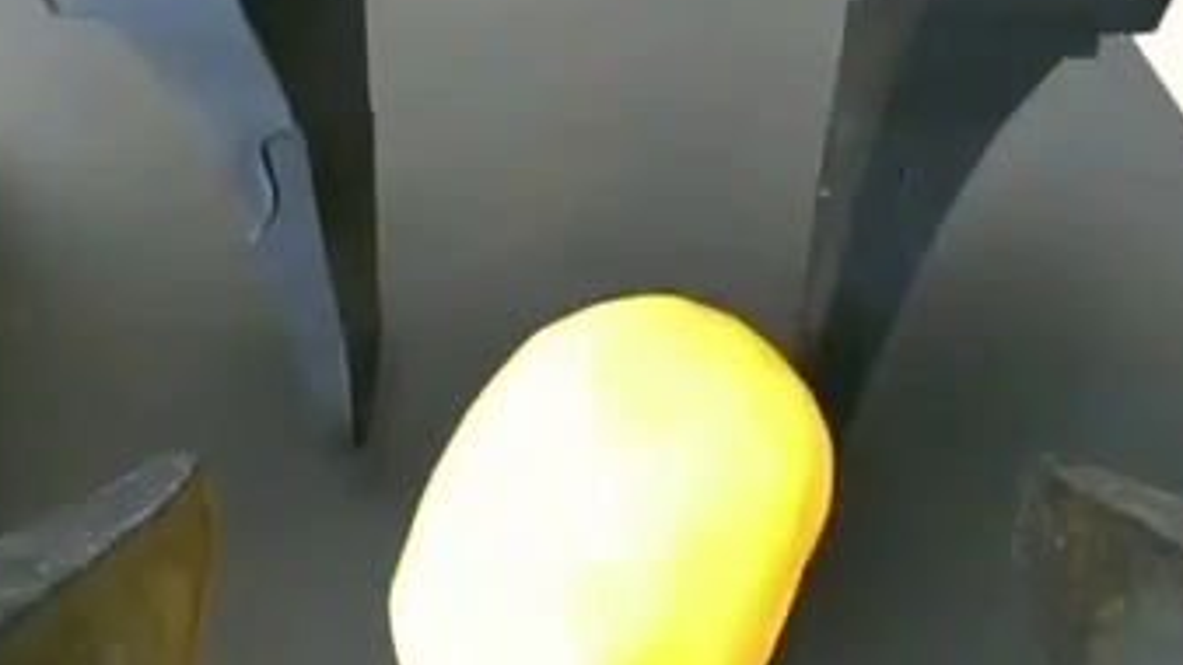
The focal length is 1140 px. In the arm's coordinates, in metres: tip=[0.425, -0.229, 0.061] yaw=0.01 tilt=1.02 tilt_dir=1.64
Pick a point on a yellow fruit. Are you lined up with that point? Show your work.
Yellow fruit: pixel (621, 519)
Going straight down, the gripper lands at: (626, 570)
Offset right in the picture ~ -0.001 m
Offset up in the picture ~ 0.005 m
Picture right, in the arm's axes = (cos(yaw), sin(yaw)) = (cos(0.01), sin(0.01)) = (1.000, 0.010)
Picture up, in the arm's axes = (-sin(yaw), cos(yaw)) = (-0.010, 1.000)
Move = offset right * picture right + offset up * picture up = -0.001 * (1.000, 0.010) + 0.005 * (-0.010, 1.000) = (-0.001, 0.005) m
New position = tip + move = (0.425, -0.229) + (-0.001, 0.005) = (0.424, -0.224) m
Length of the move = sqrt((-0.001)**2 + 0.005**2) = 0.005 m
Lined up (within 0.02 m)? 0.005 < 0.02, so yes
